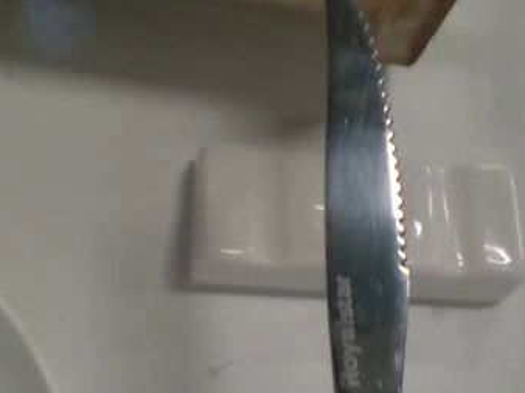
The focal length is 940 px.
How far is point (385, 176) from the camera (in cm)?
17.5
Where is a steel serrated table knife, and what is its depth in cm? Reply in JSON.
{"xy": [367, 257], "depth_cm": 17.6}
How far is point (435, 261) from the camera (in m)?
0.288
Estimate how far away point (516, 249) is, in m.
0.291
